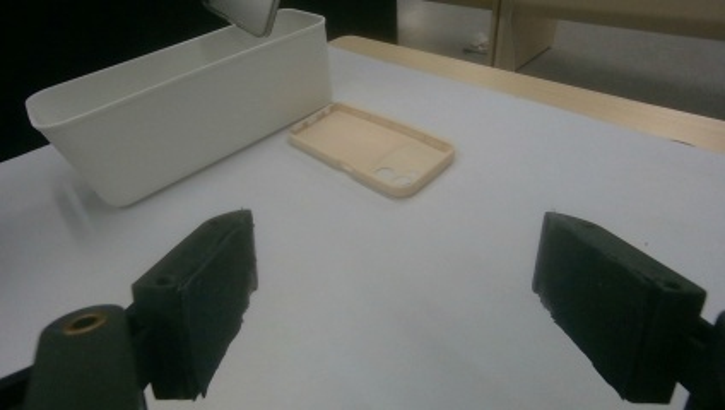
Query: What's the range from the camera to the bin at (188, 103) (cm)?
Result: 33.3 centimeters.
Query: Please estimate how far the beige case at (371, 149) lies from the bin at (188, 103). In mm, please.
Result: 173 millimeters.
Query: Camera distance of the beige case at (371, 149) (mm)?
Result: 369 millimeters.
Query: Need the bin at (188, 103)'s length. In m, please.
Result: 0.262 meters.
